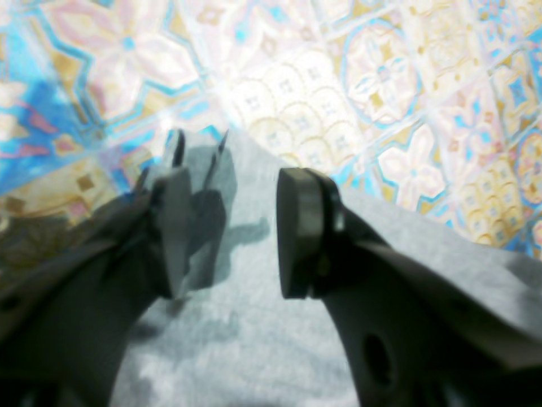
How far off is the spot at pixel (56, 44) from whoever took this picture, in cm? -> 15.4cm or so.
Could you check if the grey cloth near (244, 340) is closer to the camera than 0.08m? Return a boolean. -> false
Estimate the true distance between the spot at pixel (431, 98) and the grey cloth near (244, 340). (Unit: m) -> roughly 0.261m
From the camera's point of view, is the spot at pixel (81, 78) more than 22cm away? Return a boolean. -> false
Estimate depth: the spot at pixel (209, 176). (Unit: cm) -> I'd say 18.0cm.
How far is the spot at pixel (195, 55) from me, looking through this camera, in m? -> That's 0.189m.
